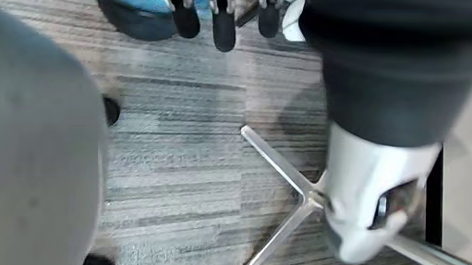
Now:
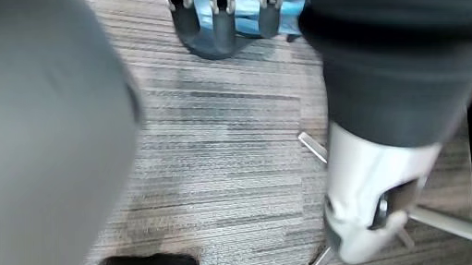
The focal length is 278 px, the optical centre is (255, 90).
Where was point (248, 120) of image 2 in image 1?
[184, 110]
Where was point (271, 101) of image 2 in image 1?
[212, 90]
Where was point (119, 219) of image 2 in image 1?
hidden
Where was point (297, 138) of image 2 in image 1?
[240, 131]
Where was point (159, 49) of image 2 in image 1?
[78, 24]
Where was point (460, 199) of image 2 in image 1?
hidden
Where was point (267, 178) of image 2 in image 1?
[202, 174]
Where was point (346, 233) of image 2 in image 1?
on the gripper
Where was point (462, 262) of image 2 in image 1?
[409, 263]
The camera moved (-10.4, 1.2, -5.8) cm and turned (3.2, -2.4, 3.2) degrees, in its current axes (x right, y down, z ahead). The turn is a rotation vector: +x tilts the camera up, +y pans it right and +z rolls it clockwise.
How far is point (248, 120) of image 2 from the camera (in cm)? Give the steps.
Same point in image 1: (184, 110)
Lens distortion: small
With the camera's turn undone = (184, 110) rotated by (-3.2, 2.4, -3.2) degrees = (198, 129)
Shift in x = 198 - 248 = -50 px
Pixels from centre = 198 - 255 = -57 px
Depth = (focal length * move right - pixels from centre * move ahead) / shift = (278 * (-10.4) - (-57) * (-5.8)) / (-50) = (-2891.2 - 330.6) / (-50) = -3221.8 / (-50) = 64.4 cm
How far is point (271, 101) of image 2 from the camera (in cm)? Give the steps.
Same point in image 1: (212, 90)
Lens distortion: small
With the camera's turn undone = (212, 90) rotated by (-3.2, 2.4, -3.2) degrees = (224, 108)
Shift in x = 224 - 271 = -47 px
Pixels from centre = 224 - 255 = -31 px
Depth = (focal length * move right - pixels from centre * move ahead) / shift = (278 * (-10.4) - (-31) * (-5.8)) / (-47) = (-2891.2 - 179.8) / (-47) = -3071 / (-47) = 65.3 cm
